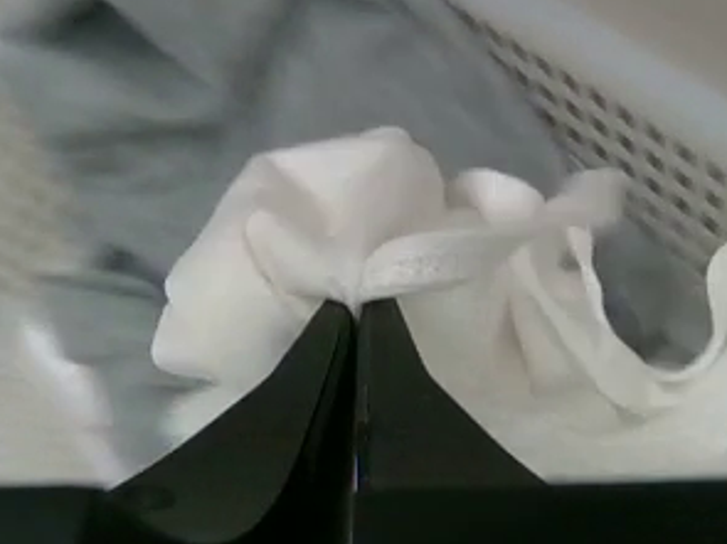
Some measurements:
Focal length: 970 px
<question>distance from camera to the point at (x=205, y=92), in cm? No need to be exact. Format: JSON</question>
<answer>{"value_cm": 35}</answer>
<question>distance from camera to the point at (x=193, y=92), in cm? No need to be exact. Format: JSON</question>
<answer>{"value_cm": 35}</answer>
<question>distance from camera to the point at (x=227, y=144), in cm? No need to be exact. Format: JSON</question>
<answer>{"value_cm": 36}</answer>
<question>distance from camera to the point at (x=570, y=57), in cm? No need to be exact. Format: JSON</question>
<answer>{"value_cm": 29}</answer>
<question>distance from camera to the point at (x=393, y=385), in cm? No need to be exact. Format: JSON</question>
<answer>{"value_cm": 11}</answer>
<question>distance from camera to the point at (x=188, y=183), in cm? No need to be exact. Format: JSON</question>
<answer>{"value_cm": 37}</answer>
